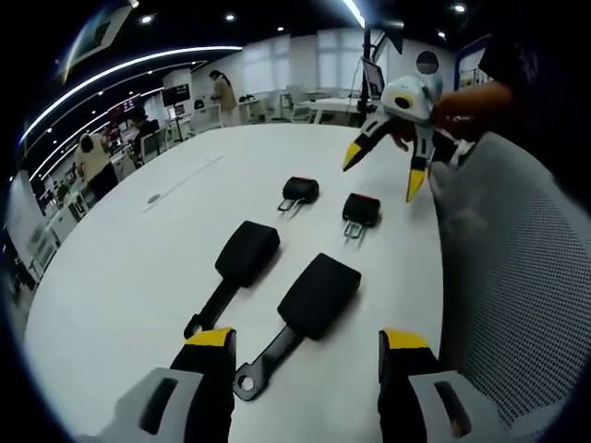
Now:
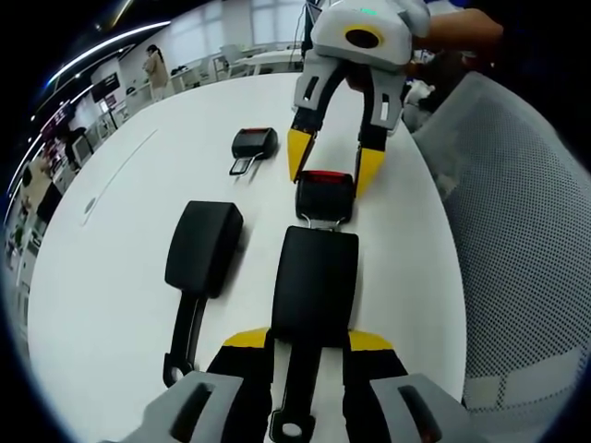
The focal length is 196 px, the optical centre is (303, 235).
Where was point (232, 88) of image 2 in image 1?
[292, 132]
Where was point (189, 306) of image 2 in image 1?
[227, 288]
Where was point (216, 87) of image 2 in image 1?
[278, 127]
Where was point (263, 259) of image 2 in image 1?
[287, 272]
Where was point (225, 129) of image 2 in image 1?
[281, 169]
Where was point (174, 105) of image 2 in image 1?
[241, 136]
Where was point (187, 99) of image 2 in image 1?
[251, 132]
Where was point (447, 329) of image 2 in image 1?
hidden
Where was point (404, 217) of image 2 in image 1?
[401, 263]
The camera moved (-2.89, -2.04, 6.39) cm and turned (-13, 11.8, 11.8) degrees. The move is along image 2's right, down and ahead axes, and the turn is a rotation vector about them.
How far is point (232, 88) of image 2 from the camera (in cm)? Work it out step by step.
In image 1: (292, 132)
Lens distortion: too large to triangulate
Depth by eye ≈ 43.9 cm
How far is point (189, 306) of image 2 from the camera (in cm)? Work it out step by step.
In image 1: (227, 288)
Lens distortion: too large to triangulate
Depth by eye ≈ 12.9 cm
